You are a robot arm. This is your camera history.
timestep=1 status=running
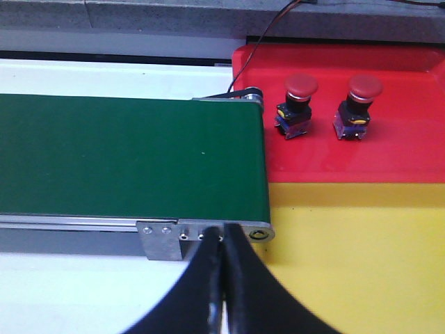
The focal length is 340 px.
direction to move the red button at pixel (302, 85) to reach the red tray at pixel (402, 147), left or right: right
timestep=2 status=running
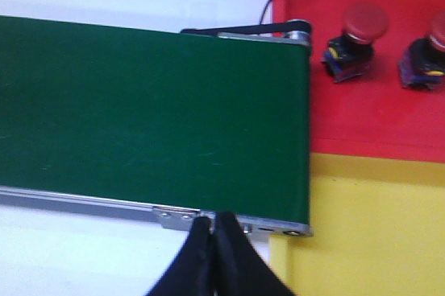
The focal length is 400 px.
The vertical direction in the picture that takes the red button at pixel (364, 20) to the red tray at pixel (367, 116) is down.
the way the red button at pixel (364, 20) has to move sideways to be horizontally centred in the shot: left.
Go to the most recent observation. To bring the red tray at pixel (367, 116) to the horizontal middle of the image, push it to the left.
